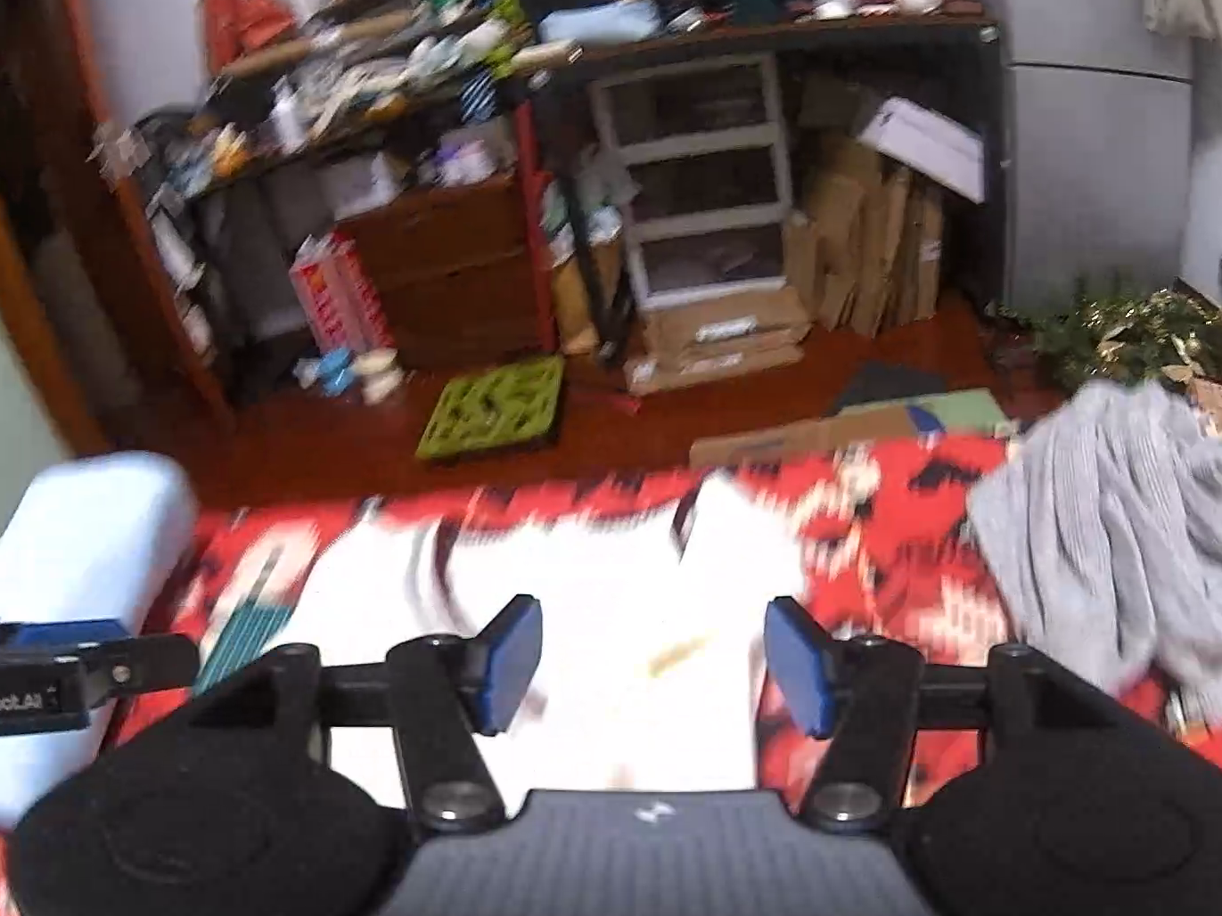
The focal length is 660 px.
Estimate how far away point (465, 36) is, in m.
1.289
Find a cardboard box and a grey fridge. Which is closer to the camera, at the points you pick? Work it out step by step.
Cardboard box: at (857, 422), depth: about 117.8 cm
Grey fridge: at (1094, 112), depth: about 100.0 cm
Compare the depths: 100.0 < 117.8
Closer: grey fridge
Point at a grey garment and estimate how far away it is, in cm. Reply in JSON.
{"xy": [1124, 543], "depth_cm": 21.1}
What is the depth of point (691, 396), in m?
1.378
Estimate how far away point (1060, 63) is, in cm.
96.0
